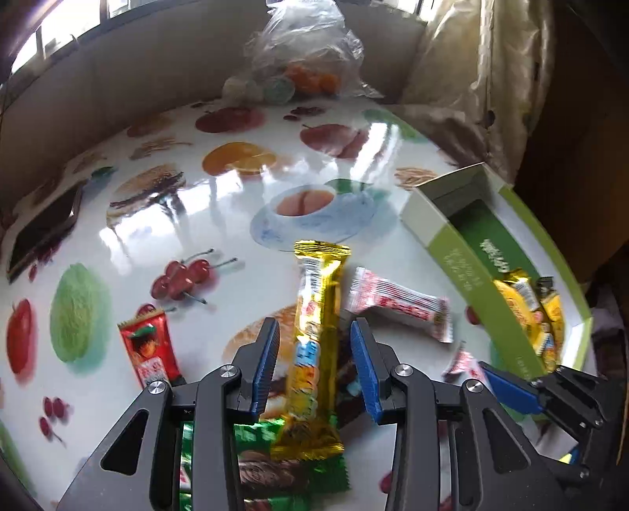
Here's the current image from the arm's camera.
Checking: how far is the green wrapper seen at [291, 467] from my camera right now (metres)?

0.090 metres

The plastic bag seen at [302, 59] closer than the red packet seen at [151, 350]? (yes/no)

No

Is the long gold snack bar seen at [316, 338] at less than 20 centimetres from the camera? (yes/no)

Yes

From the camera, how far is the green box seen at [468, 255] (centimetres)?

14.8 centimetres

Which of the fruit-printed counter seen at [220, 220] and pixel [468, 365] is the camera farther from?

The fruit-printed counter seen at [220, 220]

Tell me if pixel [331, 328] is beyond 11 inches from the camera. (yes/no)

No

